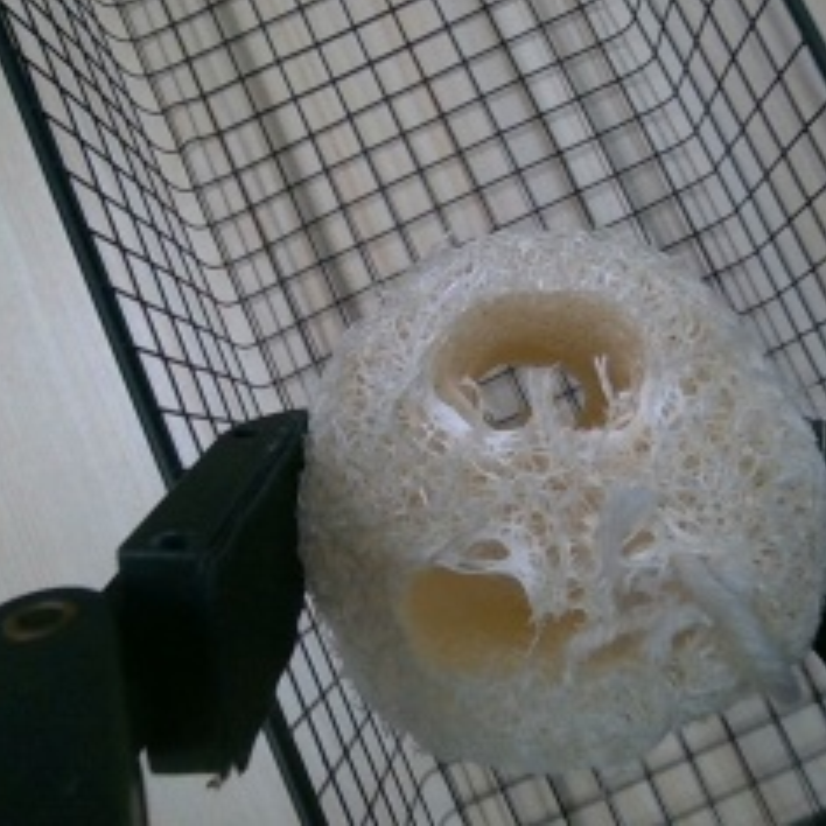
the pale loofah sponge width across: 5.1 cm
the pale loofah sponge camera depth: 6.9 cm
